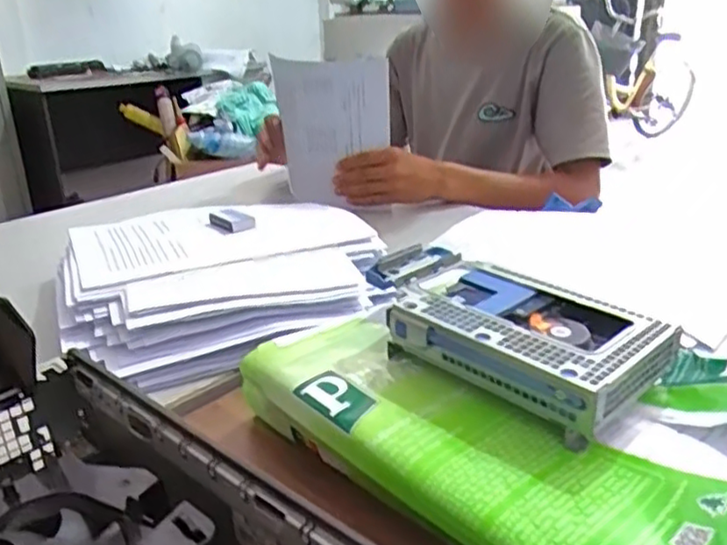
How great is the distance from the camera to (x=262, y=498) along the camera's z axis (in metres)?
0.310

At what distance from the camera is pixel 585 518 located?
33.7cm

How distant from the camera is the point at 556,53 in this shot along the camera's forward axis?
1.141 metres

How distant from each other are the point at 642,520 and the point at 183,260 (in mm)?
471

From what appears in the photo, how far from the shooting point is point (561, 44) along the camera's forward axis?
1134 mm

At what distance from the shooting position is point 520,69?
1.193 meters

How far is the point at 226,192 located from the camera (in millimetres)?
1241

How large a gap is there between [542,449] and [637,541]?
0.079 m

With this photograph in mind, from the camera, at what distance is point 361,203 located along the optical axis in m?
1.047

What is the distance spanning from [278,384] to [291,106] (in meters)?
0.773

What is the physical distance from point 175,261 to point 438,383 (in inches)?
12.67

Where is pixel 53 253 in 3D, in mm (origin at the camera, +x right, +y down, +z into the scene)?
(-530, -32, 1148)

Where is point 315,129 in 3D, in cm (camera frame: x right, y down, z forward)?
(-7.9, -23.6, 110.2)

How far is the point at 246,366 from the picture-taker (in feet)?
1.667

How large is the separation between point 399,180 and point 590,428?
2.283ft

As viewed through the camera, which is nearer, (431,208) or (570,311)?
(570,311)

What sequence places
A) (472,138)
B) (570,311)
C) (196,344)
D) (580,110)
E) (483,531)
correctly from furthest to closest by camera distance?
(472,138)
(580,110)
(196,344)
(570,311)
(483,531)

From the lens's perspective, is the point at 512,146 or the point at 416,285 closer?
the point at 416,285

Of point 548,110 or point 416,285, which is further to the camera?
point 548,110

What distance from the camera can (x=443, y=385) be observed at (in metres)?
0.454

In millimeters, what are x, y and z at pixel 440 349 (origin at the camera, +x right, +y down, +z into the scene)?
(51, 51, 444)

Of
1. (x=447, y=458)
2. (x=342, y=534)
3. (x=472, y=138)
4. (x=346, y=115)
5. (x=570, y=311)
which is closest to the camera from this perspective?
(x=342, y=534)

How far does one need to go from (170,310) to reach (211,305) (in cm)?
3.6
